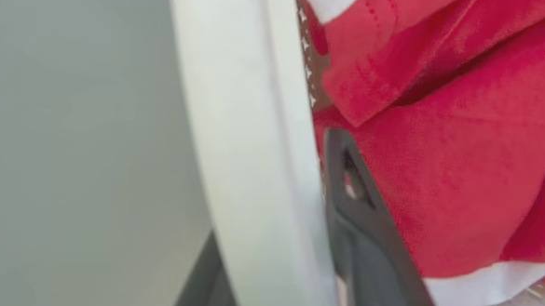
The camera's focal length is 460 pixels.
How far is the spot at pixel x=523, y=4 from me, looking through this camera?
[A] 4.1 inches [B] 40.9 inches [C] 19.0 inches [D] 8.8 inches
[A]
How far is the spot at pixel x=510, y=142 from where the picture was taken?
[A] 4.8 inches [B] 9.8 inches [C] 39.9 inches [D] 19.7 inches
[A]
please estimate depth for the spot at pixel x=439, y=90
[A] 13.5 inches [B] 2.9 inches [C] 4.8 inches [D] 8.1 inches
[C]
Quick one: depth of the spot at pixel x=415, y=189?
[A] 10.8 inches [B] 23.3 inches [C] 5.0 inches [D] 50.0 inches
[C]
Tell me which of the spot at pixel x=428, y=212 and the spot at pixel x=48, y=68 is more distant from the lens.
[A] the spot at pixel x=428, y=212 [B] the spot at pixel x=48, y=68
[B]
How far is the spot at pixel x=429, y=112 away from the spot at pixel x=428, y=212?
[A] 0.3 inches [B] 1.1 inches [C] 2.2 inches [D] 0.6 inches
[B]
